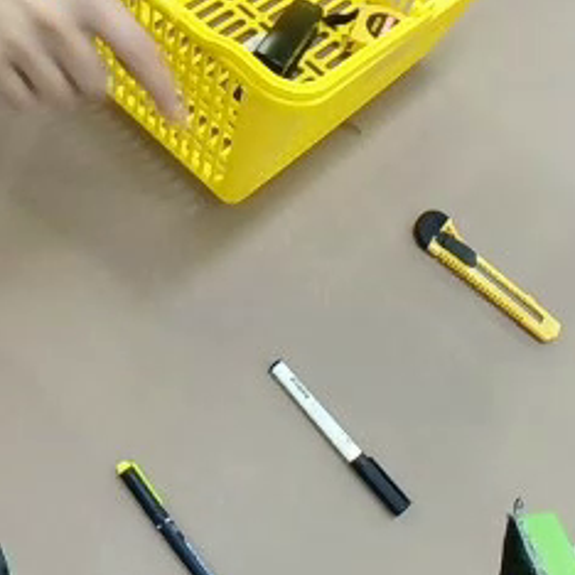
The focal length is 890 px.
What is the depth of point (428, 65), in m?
0.787
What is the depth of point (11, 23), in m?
0.465
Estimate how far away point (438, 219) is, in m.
0.694
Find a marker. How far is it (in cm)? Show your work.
Location: (359, 463)
Opposite edges: (273, 365), (402, 509)
Span in the image = sqrt((402 - 273)^2 + (509 - 365)^2) = 193 px
Actual span: about 13.5 cm
Depth = focal length * actual span / span in the image = 890 * 13.5 / 193 = 62.3 cm
